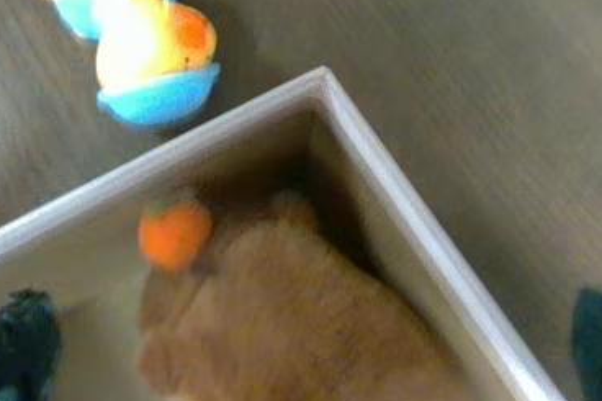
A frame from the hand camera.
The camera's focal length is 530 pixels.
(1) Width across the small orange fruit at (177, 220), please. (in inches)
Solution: I'd estimate 0.9 inches.
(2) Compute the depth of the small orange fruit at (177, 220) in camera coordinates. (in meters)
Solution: About 0.169 meters.
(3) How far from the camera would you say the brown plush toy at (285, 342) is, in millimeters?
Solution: Roughly 153 millimeters from the viewpoint.
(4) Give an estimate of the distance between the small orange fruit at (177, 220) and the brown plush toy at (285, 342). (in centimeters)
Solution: Estimated: 5.1 centimeters.
